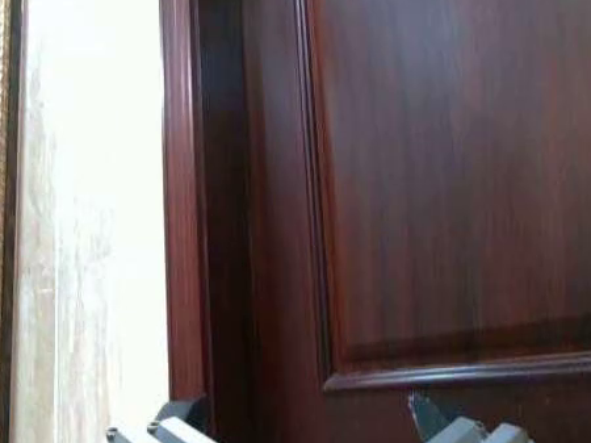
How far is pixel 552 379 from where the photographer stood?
436 mm

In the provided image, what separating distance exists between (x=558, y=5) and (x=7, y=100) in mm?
886

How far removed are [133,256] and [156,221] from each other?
0.238ft

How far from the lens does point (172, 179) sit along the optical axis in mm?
633

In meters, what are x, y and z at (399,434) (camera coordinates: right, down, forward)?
(0.129, 0.197, 0.518)

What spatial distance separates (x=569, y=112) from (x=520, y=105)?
48 mm

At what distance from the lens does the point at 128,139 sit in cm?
76.6

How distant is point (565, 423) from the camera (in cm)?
42.4

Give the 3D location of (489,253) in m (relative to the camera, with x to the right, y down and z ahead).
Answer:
(0.220, 0.027, 0.488)

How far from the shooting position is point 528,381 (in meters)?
0.45

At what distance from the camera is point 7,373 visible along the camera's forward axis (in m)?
0.73

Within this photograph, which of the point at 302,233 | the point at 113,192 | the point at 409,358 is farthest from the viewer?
the point at 113,192

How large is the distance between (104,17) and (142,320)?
1.511 ft

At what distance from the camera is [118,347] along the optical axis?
2.318 feet

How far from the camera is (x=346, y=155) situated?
610 millimetres

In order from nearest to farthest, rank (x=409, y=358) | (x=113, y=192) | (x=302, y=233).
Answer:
(x=409, y=358)
(x=302, y=233)
(x=113, y=192)

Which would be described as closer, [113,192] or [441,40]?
[441,40]

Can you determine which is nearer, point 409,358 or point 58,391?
point 409,358

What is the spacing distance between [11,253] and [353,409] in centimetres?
65.1

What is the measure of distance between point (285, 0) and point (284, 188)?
233 mm

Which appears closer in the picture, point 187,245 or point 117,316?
point 187,245

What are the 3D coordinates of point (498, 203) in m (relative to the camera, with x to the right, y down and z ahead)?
(0.230, -0.015, 0.490)

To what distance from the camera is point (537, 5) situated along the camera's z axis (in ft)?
1.62
